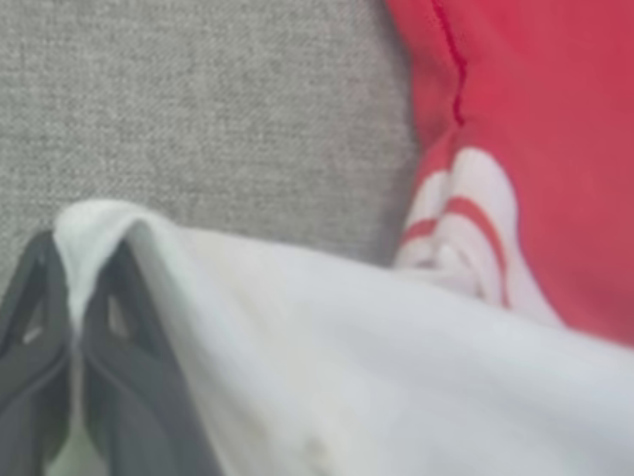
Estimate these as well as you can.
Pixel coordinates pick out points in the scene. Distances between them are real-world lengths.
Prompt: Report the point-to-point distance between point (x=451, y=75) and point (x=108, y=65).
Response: 0.06 m.

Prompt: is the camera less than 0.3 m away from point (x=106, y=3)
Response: Yes.

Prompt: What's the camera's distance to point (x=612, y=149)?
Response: 0.15 m.

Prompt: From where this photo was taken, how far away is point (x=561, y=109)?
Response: 0.15 m.

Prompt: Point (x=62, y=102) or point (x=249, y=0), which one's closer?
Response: Point (x=62, y=102).

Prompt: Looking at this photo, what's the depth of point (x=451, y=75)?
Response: 0.14 m.

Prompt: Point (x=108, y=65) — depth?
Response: 0.12 m.

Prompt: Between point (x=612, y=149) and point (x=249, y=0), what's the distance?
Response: 0.08 m.

